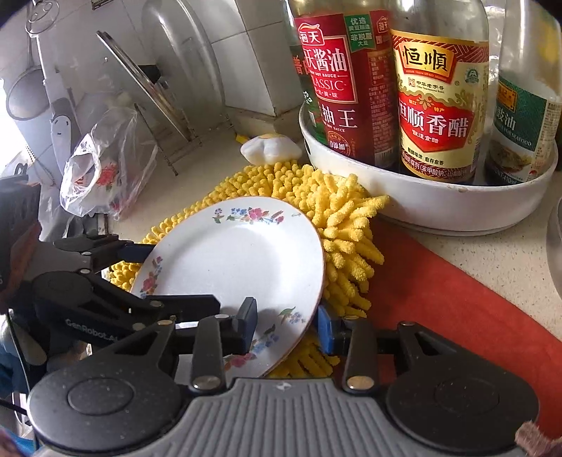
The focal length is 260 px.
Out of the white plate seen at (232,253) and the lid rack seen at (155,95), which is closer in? The white plate.
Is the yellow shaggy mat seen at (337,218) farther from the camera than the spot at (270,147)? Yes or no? No.
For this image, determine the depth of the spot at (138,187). Around 13.4 inches.
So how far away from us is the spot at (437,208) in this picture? Around 6.2 inches.
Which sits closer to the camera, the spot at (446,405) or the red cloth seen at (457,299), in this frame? The spot at (446,405).
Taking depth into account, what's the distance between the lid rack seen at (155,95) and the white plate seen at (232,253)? Around 9.3 inches.
